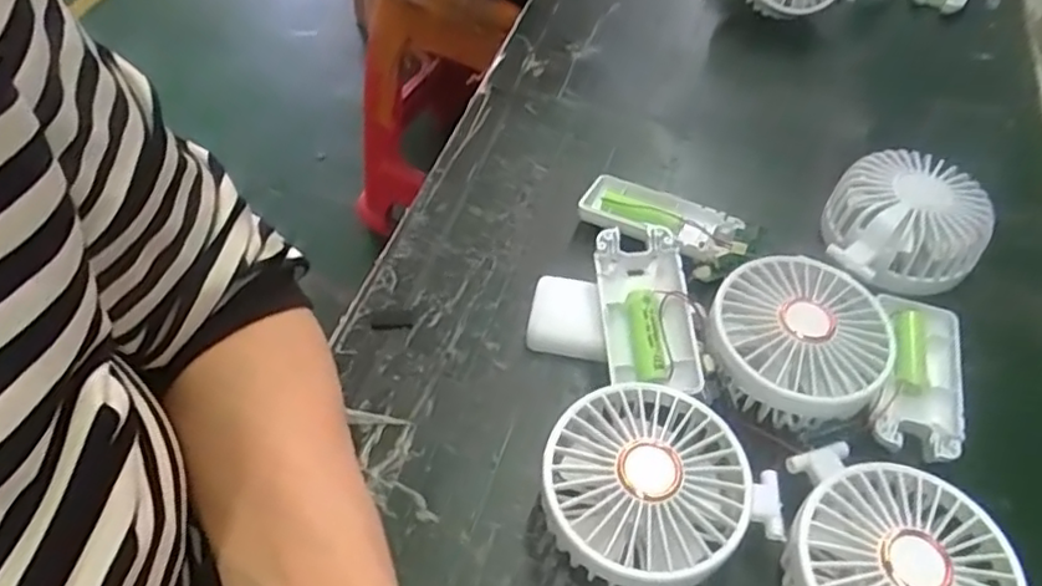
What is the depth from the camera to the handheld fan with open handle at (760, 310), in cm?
40.1
